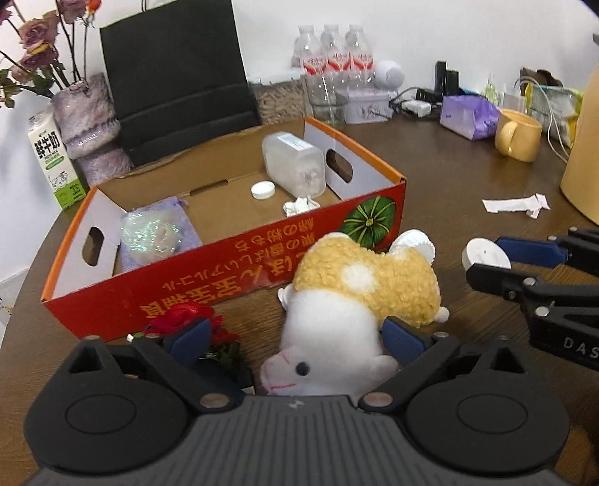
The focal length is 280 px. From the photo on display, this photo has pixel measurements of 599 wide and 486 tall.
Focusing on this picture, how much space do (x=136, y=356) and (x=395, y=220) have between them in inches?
8.85

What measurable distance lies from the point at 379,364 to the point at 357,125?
524 mm

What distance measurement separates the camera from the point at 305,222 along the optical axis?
0.665 feet

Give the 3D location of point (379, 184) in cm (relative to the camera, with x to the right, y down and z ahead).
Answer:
(7.6, -6.2, 24.9)

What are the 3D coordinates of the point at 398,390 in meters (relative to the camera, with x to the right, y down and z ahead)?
(0.026, 0.036, 0.063)

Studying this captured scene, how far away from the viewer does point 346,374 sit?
116 millimetres

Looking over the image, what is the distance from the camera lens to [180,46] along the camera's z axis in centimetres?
36.5

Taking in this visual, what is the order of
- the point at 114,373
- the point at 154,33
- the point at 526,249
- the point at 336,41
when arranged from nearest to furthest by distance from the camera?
1. the point at 114,373
2. the point at 526,249
3. the point at 154,33
4. the point at 336,41

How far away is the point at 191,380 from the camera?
6.7 centimetres

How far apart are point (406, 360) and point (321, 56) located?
1.999 feet

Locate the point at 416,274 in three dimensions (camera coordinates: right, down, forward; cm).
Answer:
(7.6, 1.5, 16.9)

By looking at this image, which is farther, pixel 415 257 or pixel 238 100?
pixel 238 100

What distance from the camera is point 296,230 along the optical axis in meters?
0.205

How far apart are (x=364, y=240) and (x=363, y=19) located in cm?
61.7

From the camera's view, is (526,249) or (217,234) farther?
(217,234)

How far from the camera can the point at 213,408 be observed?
0.184 feet

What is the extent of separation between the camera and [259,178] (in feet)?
1.290

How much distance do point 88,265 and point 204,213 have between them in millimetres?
162

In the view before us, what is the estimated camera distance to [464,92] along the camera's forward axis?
0.627 meters

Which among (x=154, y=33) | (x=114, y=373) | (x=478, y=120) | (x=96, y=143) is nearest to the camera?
(x=114, y=373)

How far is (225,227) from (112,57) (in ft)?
1.335

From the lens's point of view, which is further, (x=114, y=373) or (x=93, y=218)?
(x=93, y=218)

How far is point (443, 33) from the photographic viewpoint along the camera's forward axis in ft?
1.788
